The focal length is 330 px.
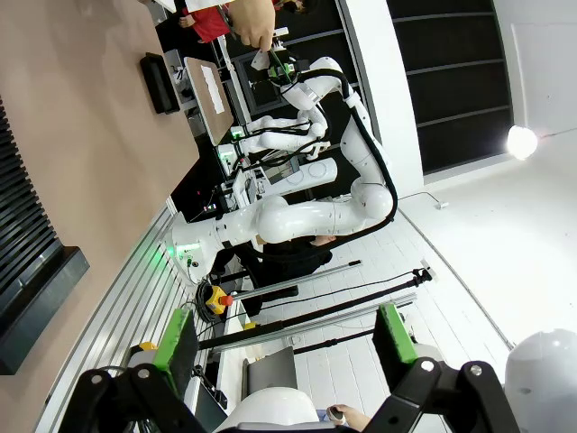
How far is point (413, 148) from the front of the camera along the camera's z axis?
4.895m

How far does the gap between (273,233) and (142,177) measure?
453 millimetres

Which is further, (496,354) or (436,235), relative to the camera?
(436,235)

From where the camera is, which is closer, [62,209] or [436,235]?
[62,209]

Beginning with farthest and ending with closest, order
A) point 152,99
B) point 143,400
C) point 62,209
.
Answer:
point 152,99 → point 62,209 → point 143,400

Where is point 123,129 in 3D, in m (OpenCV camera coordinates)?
(-0.338, -0.189, 0.593)

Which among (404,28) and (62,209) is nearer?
(62,209)

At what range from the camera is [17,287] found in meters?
0.230

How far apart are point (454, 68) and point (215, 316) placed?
5.367 m

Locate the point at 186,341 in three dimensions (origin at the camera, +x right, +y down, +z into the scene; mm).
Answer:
(-42, 50, 124)

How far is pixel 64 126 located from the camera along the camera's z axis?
1.300ft

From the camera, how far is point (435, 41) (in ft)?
14.131

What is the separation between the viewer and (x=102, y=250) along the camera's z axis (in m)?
0.436

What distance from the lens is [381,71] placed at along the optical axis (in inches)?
169.98

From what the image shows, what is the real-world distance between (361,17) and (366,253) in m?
3.340

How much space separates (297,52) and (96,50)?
4412 mm

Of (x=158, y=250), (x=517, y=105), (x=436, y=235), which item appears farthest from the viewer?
(x=517, y=105)

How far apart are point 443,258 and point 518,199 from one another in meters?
1.791

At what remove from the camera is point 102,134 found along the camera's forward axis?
0.507 metres

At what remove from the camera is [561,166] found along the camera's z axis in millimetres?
4010

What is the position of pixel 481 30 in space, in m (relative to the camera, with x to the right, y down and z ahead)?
(3.304, -3.256, 4.171)

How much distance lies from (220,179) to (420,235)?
3.084m

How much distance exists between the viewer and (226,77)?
13.318 feet
